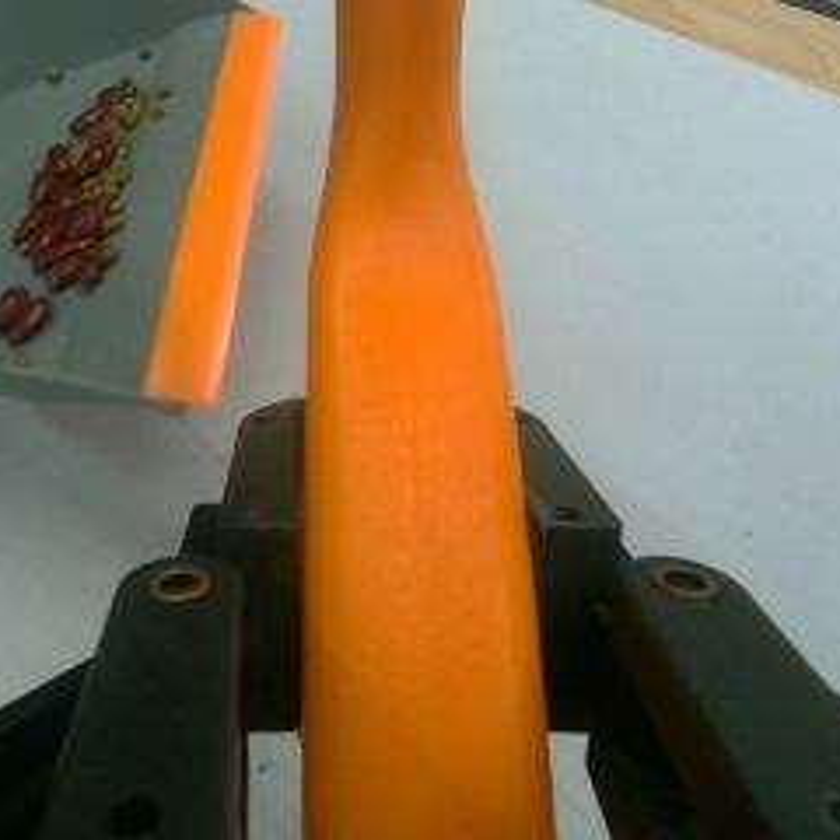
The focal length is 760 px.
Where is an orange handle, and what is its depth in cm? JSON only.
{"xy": [425, 691], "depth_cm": 7.0}
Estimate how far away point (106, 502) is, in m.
0.231
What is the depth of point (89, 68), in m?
0.269
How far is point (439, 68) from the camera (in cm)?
9.6
